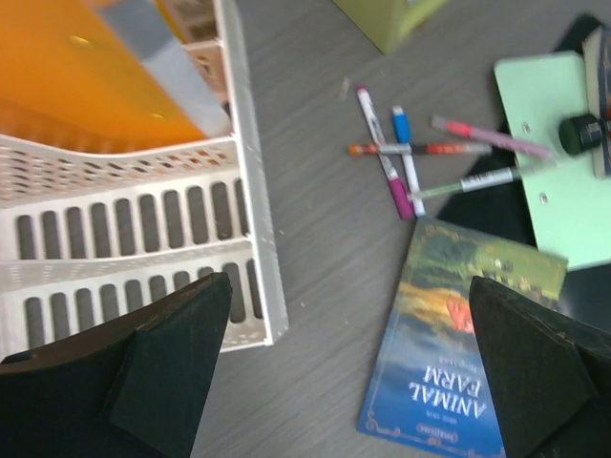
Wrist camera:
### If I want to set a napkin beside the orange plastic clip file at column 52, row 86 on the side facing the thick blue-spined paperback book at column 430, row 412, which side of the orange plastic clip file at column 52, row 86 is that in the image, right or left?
right

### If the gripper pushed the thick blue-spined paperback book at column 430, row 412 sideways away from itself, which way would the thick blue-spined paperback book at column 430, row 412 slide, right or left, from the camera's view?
right

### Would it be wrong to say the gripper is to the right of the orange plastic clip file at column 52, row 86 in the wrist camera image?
no

